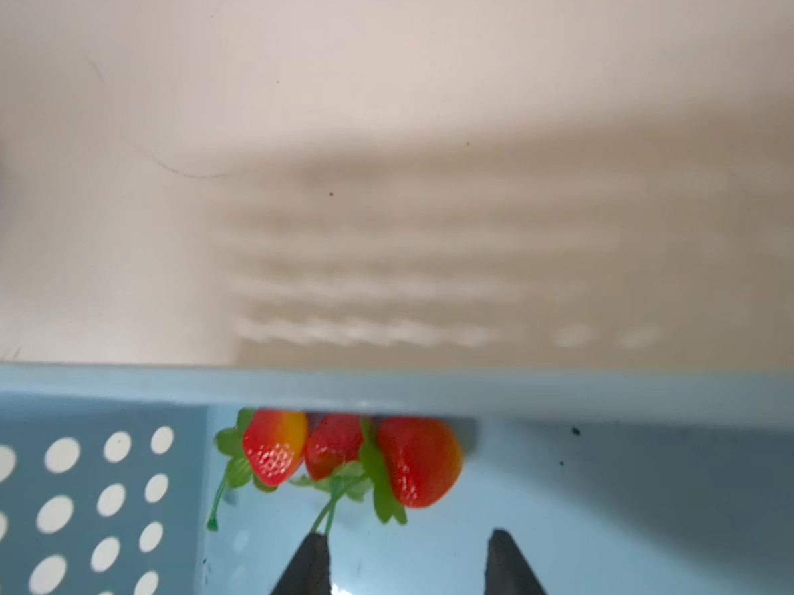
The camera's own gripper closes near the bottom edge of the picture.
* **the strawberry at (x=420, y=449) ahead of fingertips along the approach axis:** 0.036 m.
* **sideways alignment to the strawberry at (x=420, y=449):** Right 0.008 m.
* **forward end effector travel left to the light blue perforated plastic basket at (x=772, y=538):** 0.014 m.
